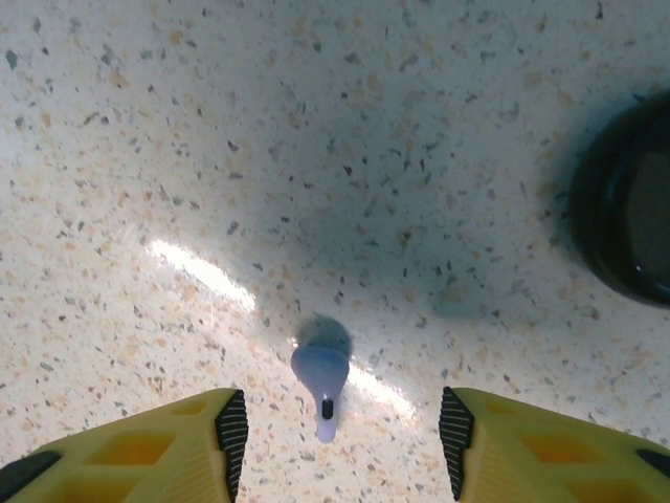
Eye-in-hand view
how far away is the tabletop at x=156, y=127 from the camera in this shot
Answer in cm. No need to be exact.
About 11 cm.
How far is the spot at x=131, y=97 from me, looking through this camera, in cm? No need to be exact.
About 11 cm.
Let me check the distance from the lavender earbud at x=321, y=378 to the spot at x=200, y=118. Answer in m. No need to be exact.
About 0.08 m.
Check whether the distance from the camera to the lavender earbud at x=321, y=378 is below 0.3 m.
Yep.
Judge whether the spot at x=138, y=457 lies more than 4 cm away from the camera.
Yep.
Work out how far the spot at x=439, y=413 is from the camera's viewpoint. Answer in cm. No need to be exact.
About 12 cm.
